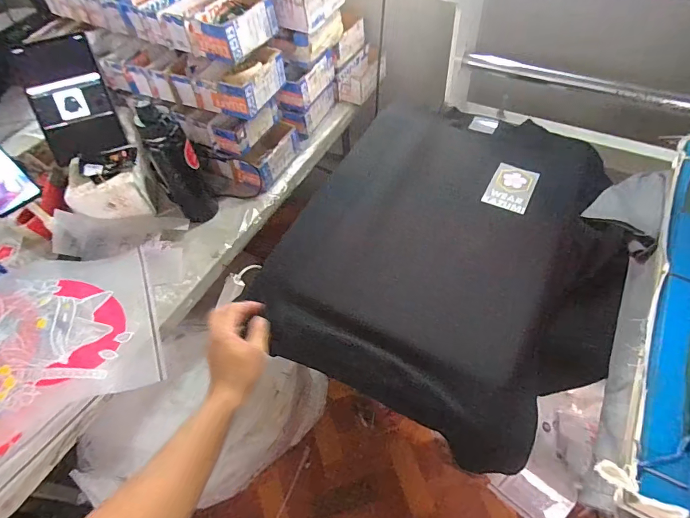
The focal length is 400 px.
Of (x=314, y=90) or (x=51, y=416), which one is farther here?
(x=314, y=90)

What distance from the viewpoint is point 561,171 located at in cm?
74.0

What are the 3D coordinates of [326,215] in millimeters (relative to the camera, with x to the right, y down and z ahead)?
(-33, -76, 706)

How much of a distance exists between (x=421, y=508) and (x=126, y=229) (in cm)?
114.0

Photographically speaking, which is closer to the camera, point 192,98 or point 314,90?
point 192,98

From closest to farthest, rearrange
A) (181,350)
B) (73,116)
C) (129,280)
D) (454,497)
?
(129,280) < (73,116) < (181,350) < (454,497)

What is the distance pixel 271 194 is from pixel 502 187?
1.692ft

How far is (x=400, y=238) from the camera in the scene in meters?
0.704

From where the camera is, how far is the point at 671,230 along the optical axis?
0.601 metres

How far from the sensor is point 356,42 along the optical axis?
3.614 feet

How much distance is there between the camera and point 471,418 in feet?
1.811

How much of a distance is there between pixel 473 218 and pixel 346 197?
0.744 feet

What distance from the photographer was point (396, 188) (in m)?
0.756

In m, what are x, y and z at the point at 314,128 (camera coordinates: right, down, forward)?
(-0.082, -0.349, 1.071)

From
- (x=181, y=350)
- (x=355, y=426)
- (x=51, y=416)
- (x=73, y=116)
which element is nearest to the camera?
(x=51, y=416)

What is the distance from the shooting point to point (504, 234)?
0.667 meters

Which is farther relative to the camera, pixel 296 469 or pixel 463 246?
pixel 296 469

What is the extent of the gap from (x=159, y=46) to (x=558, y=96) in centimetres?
91.6

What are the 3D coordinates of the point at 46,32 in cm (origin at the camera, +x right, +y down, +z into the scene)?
(-77.7, -58.9, 104.6)

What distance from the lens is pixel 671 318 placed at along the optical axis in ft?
1.671

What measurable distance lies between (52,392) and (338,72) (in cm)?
95.8

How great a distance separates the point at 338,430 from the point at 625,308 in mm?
1011

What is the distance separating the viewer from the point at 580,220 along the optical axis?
694 millimetres
